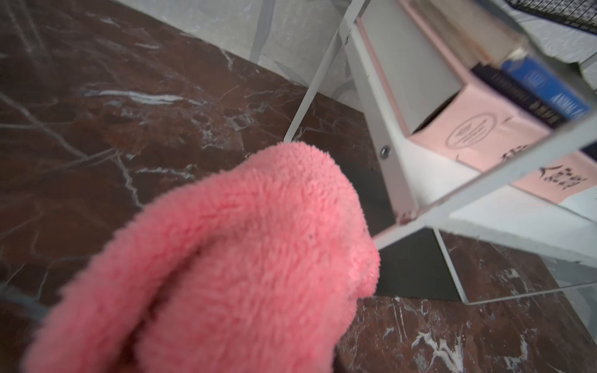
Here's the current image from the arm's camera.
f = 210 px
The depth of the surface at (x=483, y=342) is 298 mm.
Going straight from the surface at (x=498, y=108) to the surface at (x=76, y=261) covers 292 mm.
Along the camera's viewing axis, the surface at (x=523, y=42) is 96 mm out.
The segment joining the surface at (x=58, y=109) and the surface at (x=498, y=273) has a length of 710 mm.
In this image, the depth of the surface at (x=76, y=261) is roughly 163 mm.
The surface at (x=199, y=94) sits 312 mm from the camera.
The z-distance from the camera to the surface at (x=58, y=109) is 215 mm.
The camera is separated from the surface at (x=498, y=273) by 409 mm.
